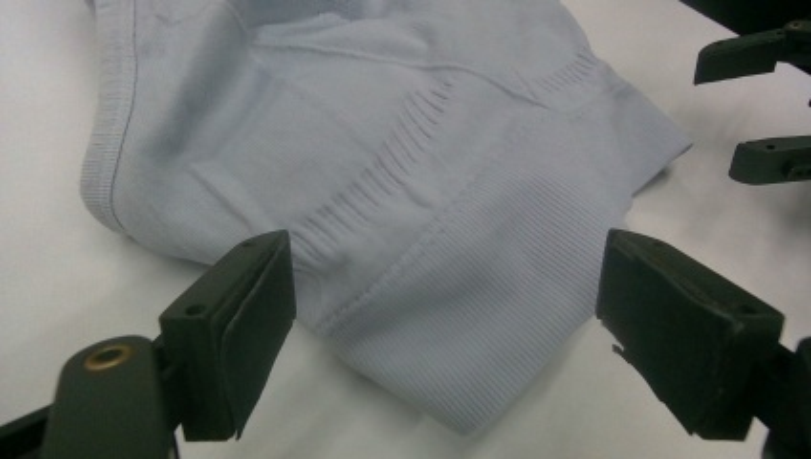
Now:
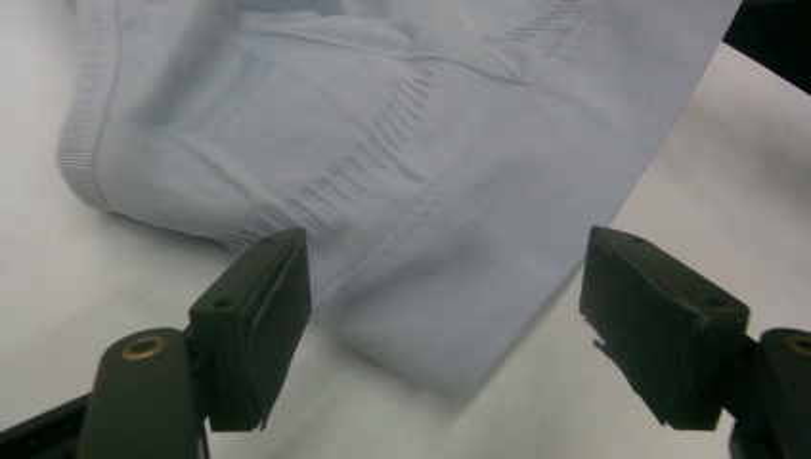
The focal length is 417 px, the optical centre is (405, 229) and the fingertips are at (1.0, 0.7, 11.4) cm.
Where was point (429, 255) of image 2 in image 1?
[438, 286]
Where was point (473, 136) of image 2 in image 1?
[489, 157]
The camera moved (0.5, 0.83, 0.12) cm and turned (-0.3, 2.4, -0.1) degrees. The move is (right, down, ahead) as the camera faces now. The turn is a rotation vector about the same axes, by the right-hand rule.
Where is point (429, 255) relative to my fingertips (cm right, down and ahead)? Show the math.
Match in image 1: (438, 286)
Lens distortion: small
With the camera's turn undone = (438, 286) rotated by (0.3, -2.4, 0.1) degrees = (420, 284)
Parallax in y = 284 - 255 = 29 px
Pixels from centre = 284 - 229 = 55 px
Depth = (focal length × move down - pixels from centre × move ahead) / parallax = (417 × 0.83 - 55 × 0.12) / 29 = (346.11 - 6.6) / 29 = 339.51 / 29 = 11.7 cm
Right of the camera = (x - centre x) × depth / focal length = (429 - 405) × 11.7 / 417 = 0.7 cm
Down from the camera = (y - centre y) × depth / focal length = (255 - 229) × 11.7 / 417 = 0.7 cm
From the fingertips = (right, down, depth) - fingertips = (0.7, 0.7, 11.7) - (1.0, 0.7, 11.4) = (-0.3, 0.0, 0.3) cm
Between the fingers? yes
